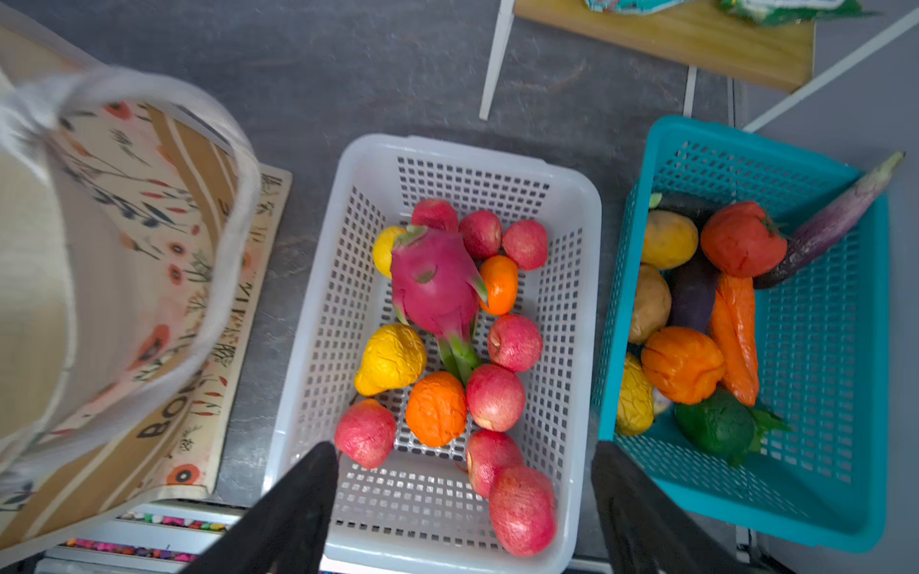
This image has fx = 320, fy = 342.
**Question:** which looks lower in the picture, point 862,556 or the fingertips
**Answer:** point 862,556

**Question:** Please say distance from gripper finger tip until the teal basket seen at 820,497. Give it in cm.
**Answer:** 44.0

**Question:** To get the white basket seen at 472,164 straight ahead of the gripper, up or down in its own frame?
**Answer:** up

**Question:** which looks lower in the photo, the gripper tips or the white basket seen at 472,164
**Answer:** the gripper tips

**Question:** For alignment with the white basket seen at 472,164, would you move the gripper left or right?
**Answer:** right

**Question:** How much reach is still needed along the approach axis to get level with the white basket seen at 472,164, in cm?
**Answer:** 28.3

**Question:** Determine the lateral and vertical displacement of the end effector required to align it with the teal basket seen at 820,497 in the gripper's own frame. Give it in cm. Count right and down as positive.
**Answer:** 35.1, 23.5

